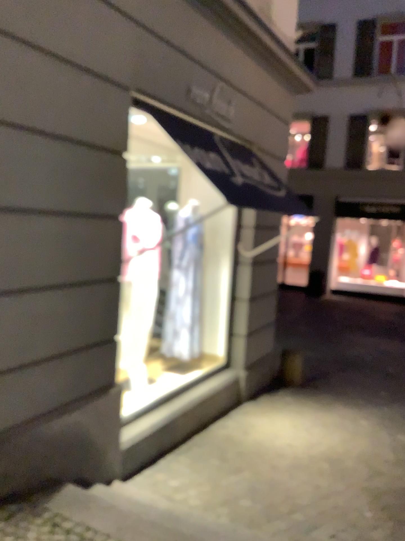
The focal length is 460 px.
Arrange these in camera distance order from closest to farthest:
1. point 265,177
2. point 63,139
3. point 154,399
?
point 63,139, point 154,399, point 265,177

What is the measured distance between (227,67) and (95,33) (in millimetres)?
1792

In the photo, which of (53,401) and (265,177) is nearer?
(53,401)

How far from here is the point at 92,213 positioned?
2.78m

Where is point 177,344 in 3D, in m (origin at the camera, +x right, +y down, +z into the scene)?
(-0.26, 0.83, 4.78)

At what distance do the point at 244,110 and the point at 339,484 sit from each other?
3.45 meters

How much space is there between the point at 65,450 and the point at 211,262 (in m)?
2.64

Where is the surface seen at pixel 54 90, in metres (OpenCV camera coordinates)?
(-0.77, -0.91, 2.40)

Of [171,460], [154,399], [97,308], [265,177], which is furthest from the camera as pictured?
[265,177]

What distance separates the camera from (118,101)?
9.41ft

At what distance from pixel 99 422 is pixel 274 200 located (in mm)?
2079

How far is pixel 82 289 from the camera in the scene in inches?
109

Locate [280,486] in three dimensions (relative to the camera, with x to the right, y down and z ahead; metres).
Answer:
(0.59, 1.64, 3.41)

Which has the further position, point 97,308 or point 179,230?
point 179,230

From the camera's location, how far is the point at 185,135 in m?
3.42

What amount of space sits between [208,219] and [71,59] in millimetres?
2592

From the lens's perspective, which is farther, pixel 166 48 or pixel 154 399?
pixel 154 399

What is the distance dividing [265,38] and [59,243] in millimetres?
3092

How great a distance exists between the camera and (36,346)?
2.47 meters

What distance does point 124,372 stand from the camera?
3.76 meters

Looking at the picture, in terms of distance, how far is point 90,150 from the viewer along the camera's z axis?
2.69m

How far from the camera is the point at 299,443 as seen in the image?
414 cm

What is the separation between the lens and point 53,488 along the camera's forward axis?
2.54 metres
